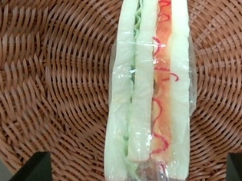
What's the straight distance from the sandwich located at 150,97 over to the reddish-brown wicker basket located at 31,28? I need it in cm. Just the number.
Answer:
13.9
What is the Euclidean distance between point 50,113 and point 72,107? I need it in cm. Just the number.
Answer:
2.1
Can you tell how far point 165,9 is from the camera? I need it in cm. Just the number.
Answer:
20.8
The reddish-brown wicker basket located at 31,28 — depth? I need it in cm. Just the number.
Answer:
26.6
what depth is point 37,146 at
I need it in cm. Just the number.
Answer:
28.1
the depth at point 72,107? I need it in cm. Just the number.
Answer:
29.1
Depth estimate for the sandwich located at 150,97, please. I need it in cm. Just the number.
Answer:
18.2
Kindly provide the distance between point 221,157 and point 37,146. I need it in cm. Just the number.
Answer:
16.9
